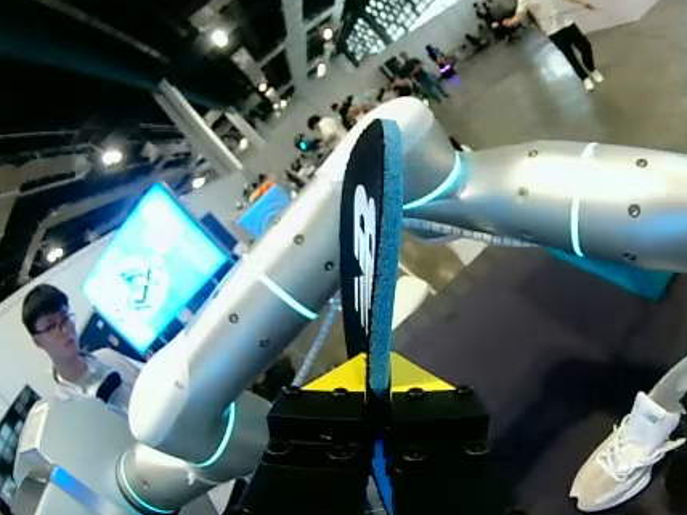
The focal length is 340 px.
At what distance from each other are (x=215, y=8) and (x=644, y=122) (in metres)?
6.795

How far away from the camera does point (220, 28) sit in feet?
17.415

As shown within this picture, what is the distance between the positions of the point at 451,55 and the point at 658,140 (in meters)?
6.280

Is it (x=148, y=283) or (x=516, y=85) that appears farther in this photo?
(x=516, y=85)

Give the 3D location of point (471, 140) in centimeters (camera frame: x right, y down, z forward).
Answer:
(167.1, -154.3, 404.6)

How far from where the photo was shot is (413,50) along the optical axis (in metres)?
6.554

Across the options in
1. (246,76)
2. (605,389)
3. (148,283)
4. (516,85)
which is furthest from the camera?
(246,76)

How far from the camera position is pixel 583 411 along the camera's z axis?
43.9 centimetres

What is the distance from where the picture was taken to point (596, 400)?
0.432 meters

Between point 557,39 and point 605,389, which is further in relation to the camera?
point 557,39

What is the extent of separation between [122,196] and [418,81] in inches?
268.96

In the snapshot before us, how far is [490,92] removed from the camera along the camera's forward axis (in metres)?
4.848

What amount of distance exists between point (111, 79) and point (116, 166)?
216.3 cm

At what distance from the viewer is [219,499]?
38.15 inches

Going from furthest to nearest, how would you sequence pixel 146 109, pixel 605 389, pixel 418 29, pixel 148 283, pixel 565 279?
pixel 418 29, pixel 146 109, pixel 148 283, pixel 565 279, pixel 605 389

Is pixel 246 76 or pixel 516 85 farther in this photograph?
pixel 246 76

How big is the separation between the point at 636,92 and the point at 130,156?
27.892 feet

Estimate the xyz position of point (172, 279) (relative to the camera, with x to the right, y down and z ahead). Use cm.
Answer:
(-107.4, 15.6, 192.8)

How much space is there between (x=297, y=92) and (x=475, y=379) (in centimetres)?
763.7

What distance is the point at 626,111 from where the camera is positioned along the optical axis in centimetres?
195.6

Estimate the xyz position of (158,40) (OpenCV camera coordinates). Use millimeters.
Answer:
(-3546, -3805, 4559)

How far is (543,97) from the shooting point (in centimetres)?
333.3

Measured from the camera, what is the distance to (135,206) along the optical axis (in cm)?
175.2
